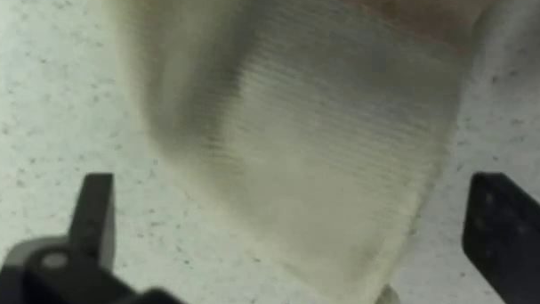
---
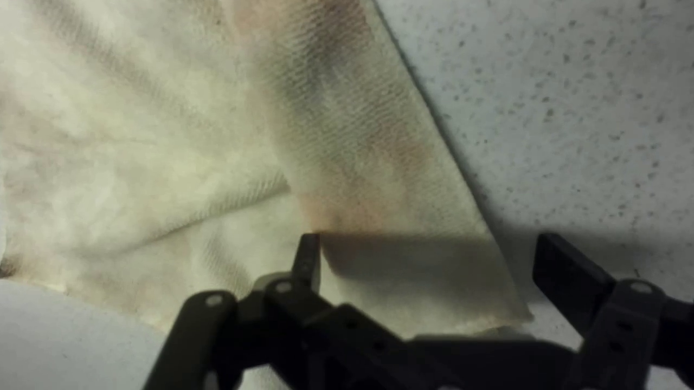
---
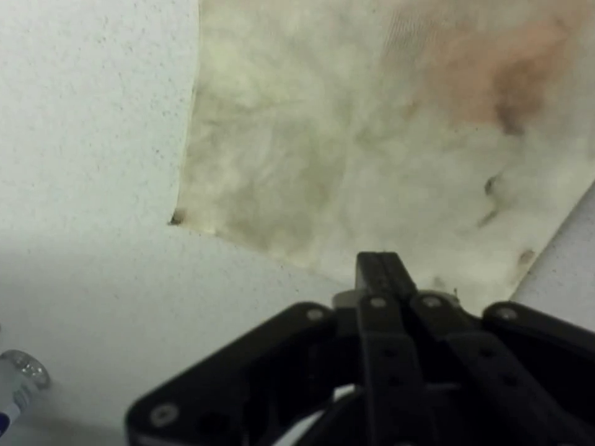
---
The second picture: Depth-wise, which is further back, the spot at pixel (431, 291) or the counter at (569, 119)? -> The spot at pixel (431, 291)
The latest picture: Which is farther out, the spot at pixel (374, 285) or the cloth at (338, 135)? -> The cloth at (338, 135)
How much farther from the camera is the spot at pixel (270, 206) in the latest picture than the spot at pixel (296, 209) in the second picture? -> 19.8 cm
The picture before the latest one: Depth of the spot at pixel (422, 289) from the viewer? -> 17.4 cm
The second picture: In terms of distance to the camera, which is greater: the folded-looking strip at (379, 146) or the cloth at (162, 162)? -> The cloth
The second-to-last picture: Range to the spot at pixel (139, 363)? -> 31.1 cm
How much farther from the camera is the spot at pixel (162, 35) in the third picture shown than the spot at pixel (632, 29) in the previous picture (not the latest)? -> 21.6 cm
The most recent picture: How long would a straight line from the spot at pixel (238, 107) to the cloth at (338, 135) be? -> 7.8 cm
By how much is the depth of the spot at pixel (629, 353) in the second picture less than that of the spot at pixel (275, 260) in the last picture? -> 33.3 cm
